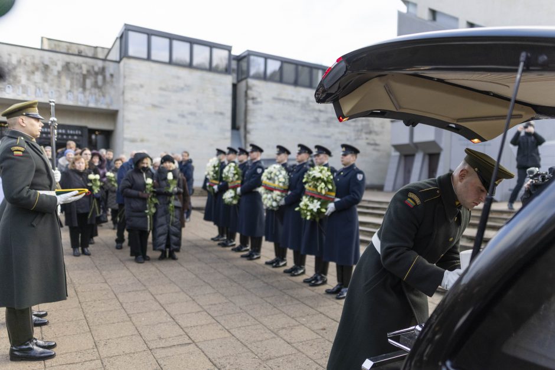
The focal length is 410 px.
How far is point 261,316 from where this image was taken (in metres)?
4.88

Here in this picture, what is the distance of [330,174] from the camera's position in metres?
6.35

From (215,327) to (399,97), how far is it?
11.0ft

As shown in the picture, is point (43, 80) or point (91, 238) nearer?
point (91, 238)

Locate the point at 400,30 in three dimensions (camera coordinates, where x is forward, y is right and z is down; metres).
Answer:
(19.77, 5.90, -7.38)

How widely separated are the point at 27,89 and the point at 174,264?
58.0ft

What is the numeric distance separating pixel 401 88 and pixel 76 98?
23.0m

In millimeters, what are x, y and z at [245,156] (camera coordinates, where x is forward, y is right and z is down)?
(9250, -721, -649)

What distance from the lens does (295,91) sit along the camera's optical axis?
27406mm

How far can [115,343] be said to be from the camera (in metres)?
4.01

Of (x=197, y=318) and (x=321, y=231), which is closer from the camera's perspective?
(x=197, y=318)

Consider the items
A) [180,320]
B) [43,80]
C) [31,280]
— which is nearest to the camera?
[31,280]

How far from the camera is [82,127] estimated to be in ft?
74.8

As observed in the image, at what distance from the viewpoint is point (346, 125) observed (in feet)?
96.9

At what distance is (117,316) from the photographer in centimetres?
477

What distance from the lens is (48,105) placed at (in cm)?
2125

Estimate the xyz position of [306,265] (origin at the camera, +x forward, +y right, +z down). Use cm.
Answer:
(770, 53, 151)

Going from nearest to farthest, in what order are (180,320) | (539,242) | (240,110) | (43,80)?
(539,242) → (180,320) → (43,80) → (240,110)

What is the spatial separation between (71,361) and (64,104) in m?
20.9

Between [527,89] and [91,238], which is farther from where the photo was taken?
[91,238]

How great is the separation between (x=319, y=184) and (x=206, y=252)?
11.3 feet

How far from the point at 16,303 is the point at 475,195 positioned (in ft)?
11.8

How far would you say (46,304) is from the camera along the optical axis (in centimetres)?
528
